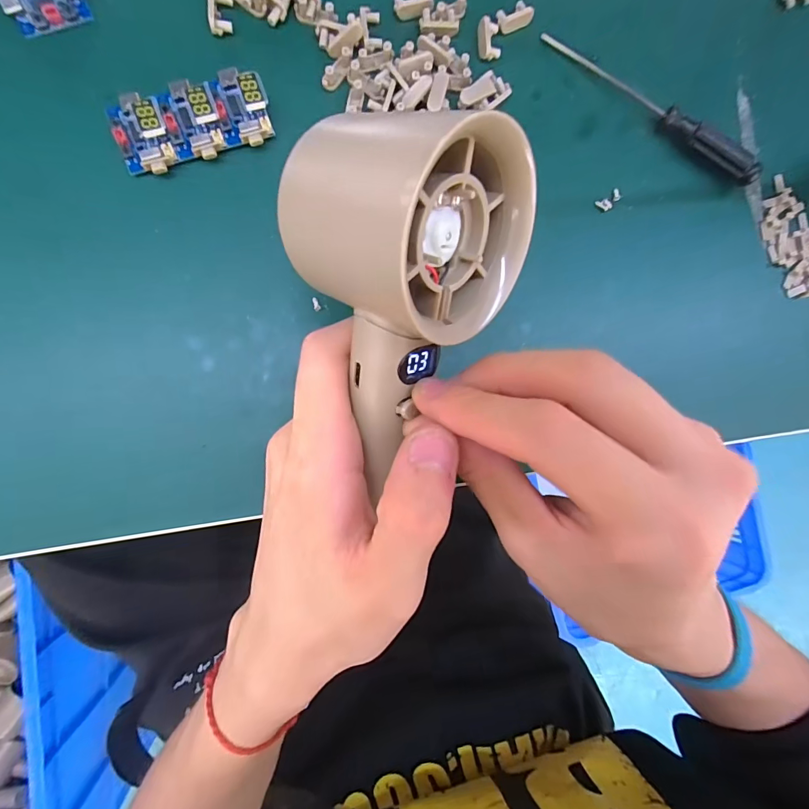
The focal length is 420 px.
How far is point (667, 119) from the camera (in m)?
0.212
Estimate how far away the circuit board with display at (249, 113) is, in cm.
18.5
